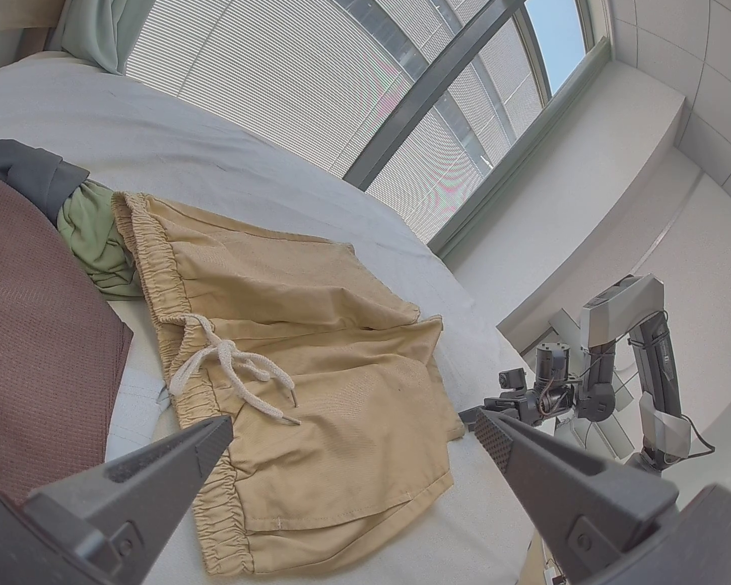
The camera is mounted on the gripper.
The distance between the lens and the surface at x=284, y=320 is 10 inches.
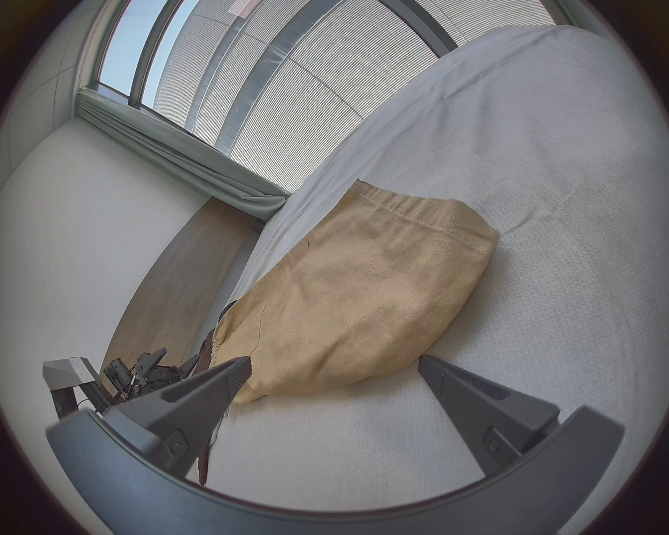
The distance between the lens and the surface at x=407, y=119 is 11 inches.
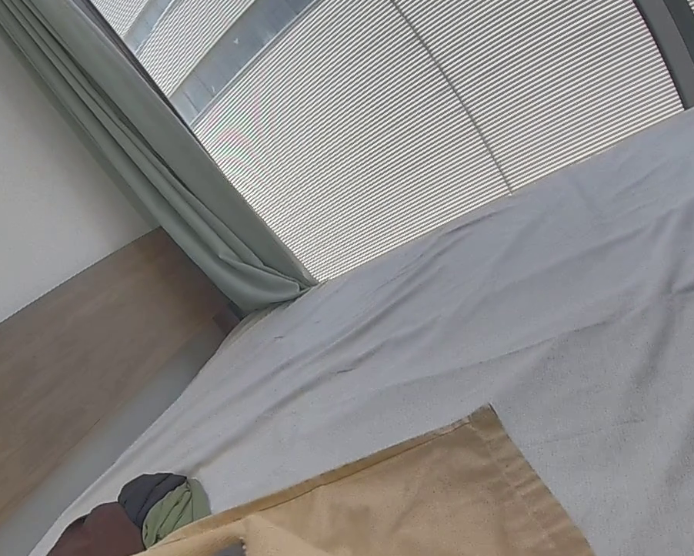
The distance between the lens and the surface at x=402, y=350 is 24 inches.
